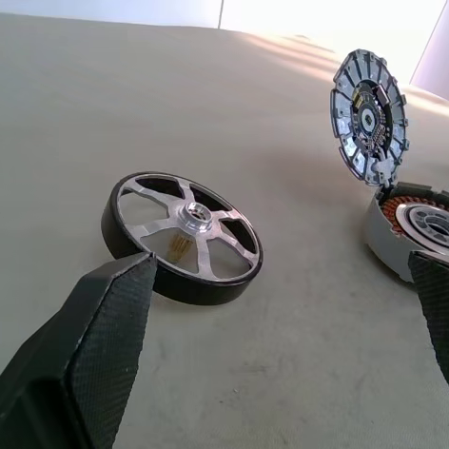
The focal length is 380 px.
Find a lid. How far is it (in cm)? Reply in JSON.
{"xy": [367, 100], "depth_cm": 25.2}
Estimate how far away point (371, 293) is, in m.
0.218
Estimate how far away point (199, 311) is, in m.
0.176
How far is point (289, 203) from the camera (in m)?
0.278
